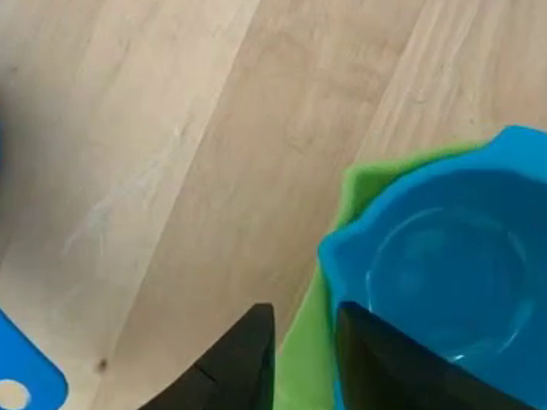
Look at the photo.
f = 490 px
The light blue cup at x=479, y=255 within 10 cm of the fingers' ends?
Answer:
Yep
